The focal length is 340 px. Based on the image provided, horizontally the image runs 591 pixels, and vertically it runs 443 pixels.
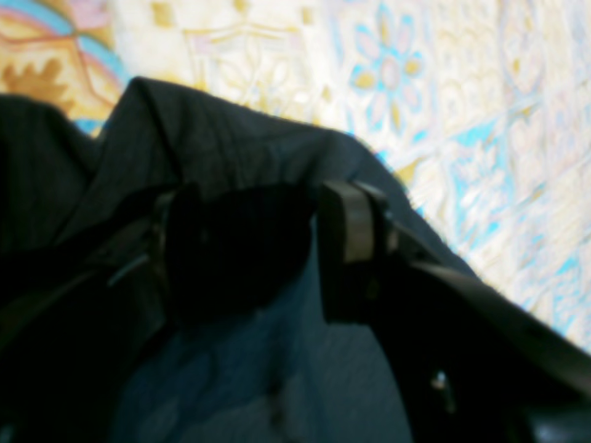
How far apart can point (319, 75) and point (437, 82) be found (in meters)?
0.10

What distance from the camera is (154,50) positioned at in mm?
111

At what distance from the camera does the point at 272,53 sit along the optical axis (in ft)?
0.46

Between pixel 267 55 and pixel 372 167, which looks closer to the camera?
pixel 267 55

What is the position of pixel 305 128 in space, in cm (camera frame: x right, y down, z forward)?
(0.4, -3.9, 14.3)

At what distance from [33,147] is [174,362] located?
7.6 cm

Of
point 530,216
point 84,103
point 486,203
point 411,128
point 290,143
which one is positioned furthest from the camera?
point 530,216

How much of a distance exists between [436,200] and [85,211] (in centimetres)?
19.2

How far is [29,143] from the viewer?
0.08 m

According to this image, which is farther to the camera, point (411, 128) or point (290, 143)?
point (411, 128)

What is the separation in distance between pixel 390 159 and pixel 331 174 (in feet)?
0.19

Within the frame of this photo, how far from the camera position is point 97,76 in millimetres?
100

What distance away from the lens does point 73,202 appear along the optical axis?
0.09 metres

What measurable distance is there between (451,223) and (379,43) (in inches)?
4.74

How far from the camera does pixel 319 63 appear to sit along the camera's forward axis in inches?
6.11

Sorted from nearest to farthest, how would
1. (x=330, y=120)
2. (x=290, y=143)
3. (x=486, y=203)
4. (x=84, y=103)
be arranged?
(x=84, y=103) → (x=290, y=143) → (x=330, y=120) → (x=486, y=203)

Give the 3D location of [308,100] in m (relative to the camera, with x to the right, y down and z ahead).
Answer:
(0.006, -0.054, 0.152)

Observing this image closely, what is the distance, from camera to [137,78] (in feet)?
0.35

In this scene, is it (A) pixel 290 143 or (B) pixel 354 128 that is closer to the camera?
(A) pixel 290 143

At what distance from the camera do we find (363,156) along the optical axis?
17.1 cm

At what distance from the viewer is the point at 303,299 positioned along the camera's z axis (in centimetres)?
13.9

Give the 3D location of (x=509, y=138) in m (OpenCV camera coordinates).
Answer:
(0.168, -0.066, 0.276)

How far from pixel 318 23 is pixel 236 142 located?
7.9 cm
